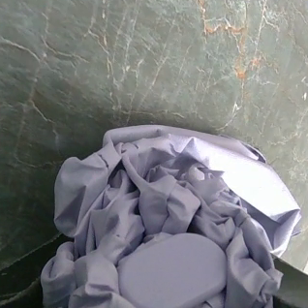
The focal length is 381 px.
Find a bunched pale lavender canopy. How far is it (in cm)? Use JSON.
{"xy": [169, 231], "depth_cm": 9.9}
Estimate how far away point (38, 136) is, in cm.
11.7
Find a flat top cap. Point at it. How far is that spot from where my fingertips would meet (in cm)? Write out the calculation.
Where the fingertips would meet: pixel (150, 222), depth ≈ 14.9 cm
Flat top cap: pixel (171, 274), depth ≈ 8.8 cm
Ahead = object depth − fingertip depth = 8.8 − 14.9 = -6.1 cm
Right of the fingertips ≈ 0.6 cm
Down from the fingertips ≈ 0.4 cm
Distance = √(ahead² + right² + down²) = √((-6.1)² + 0.6² + 0.4²) = 6.1 cm
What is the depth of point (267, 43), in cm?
22.2
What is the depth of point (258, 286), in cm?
8.0
